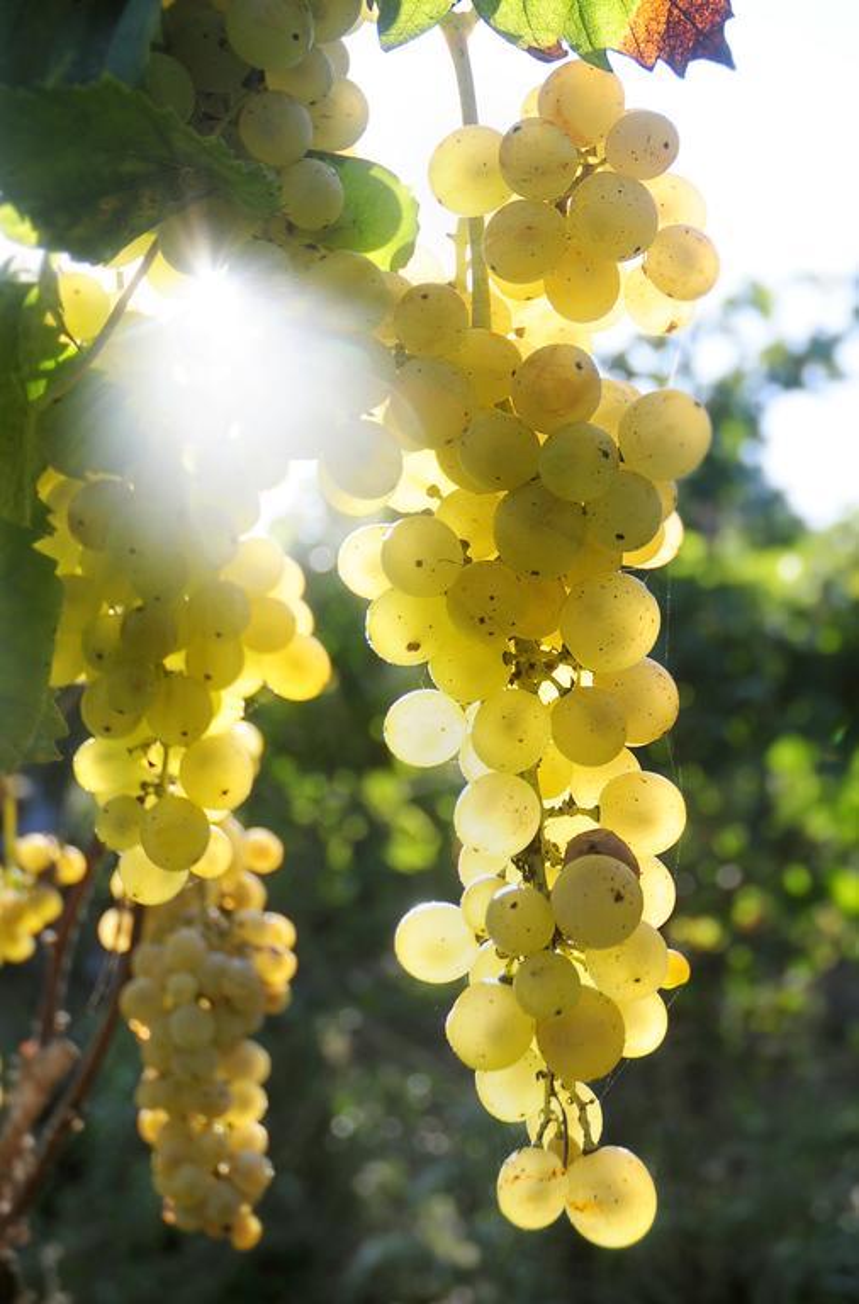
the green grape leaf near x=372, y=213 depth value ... 36.8 centimetres
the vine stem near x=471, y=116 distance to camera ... 38.1 centimetres
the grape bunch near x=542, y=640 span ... 18.9 centimetres
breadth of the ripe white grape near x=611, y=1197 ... 1.4 centimetres
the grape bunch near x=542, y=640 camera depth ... 36.9 centimetres
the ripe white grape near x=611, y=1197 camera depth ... 34.1 centimetres
